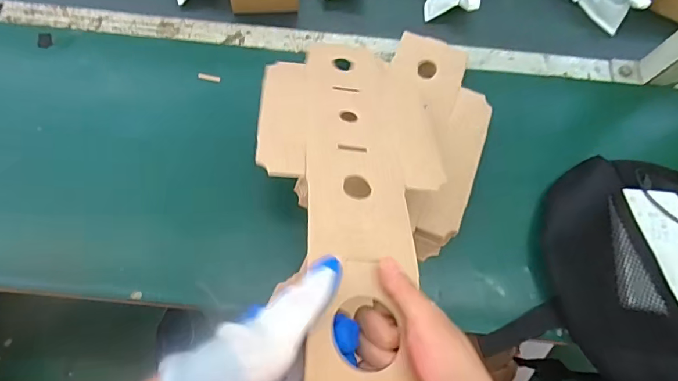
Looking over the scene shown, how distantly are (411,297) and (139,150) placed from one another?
410 mm

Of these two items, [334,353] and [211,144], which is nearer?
[334,353]

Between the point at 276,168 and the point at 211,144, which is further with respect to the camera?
the point at 211,144

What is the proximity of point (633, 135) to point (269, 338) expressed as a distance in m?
0.646

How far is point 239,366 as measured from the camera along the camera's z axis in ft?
0.995

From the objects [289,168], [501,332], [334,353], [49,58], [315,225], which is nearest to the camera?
[334,353]

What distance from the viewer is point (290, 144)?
0.449 m

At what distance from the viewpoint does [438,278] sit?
55.3 cm

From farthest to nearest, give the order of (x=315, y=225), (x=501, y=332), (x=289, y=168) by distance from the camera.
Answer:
(x=501, y=332)
(x=289, y=168)
(x=315, y=225)

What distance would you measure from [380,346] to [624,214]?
0.381 meters

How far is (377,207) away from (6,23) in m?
0.592

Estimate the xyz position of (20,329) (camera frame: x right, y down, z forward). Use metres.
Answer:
(-0.806, 0.350, 1.148)

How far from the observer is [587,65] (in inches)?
26.89

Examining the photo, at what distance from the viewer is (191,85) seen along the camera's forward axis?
607mm

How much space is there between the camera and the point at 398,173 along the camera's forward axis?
1.479 feet

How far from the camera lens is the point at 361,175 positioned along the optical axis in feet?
1.434

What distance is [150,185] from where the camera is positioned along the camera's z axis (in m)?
0.567

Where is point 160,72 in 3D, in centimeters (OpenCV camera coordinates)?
(-24.6, -16.3, 60.9)

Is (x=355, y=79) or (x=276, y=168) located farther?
(x=355, y=79)

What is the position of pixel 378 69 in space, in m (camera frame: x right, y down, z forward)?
(0.050, -0.157, 0.589)

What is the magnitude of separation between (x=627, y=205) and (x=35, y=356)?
1.312 metres

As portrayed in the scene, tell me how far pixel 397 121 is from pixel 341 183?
138mm

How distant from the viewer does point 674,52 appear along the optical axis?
0.619 meters
